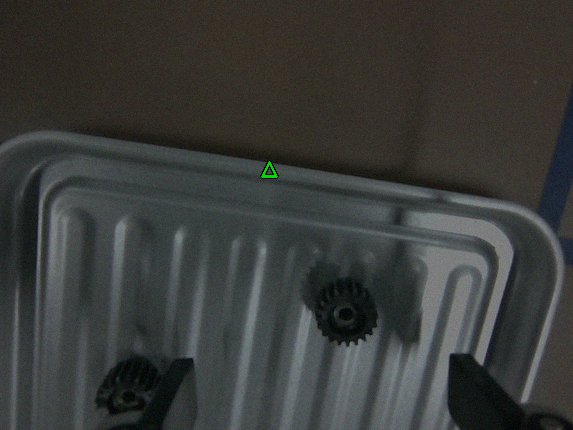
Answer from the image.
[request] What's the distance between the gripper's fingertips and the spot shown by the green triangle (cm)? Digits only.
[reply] 7.8
